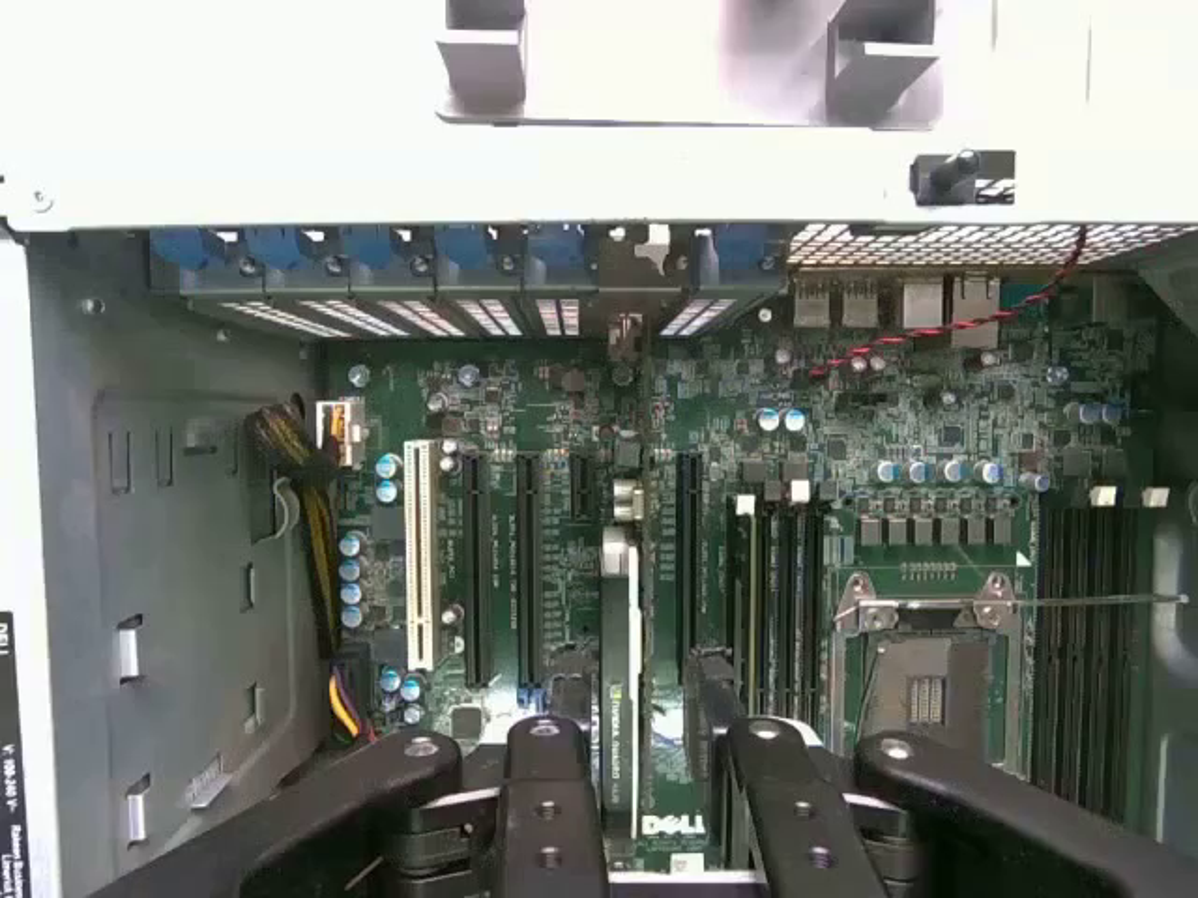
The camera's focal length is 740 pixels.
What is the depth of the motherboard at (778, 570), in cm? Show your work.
True size ≈ 27.7 cm
Edge pixels: (343, 629), (1062, 533)
Size in pixels = √((1062 − 343)² + (629 − 533)²) = 725 px
Distance from the camera = focal length × true size / size in pixels = 740 × 27.7 / 725 = 28.3 cm
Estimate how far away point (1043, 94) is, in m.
0.296
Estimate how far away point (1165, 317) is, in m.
0.280
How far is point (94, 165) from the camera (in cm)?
12.8
